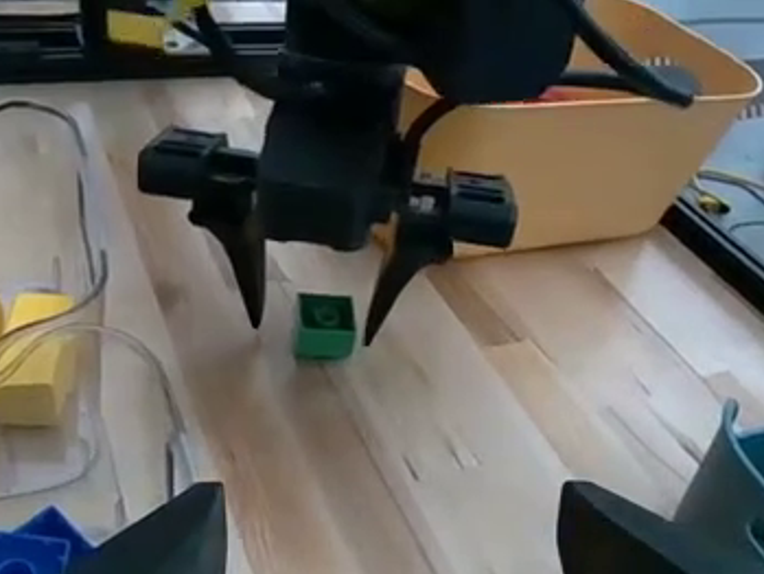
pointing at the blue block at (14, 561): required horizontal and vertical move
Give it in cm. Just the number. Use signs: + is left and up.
[+11.5, -8.2]
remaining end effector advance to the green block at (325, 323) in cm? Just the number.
27.9
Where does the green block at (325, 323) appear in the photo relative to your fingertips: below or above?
above
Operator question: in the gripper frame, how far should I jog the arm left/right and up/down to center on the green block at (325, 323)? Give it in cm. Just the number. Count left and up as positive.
[+0.9, -4.5]
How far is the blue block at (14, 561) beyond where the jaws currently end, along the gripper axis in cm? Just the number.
10.7
